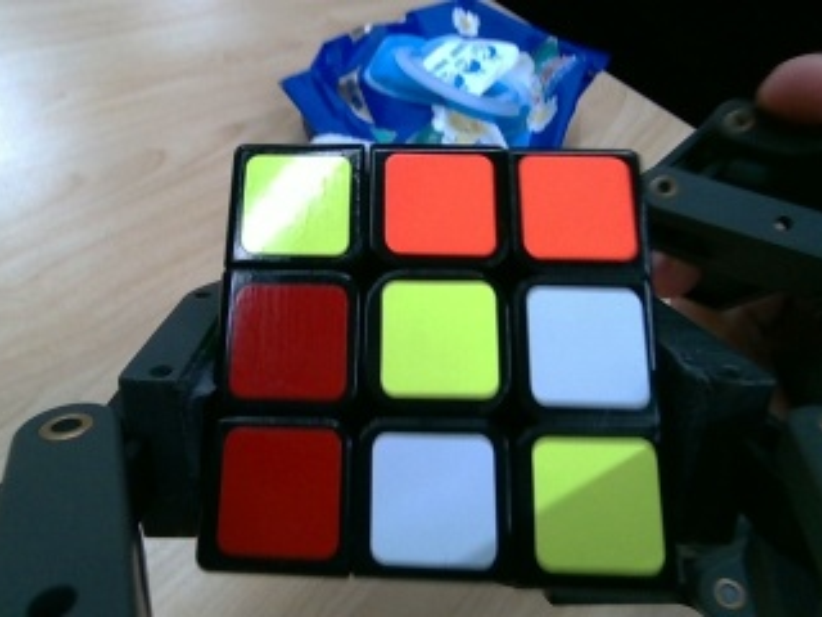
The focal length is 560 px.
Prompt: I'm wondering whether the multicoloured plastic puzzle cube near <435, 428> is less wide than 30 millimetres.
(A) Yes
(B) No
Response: (B) No

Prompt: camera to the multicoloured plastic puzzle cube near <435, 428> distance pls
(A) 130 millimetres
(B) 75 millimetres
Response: (B) 75 millimetres

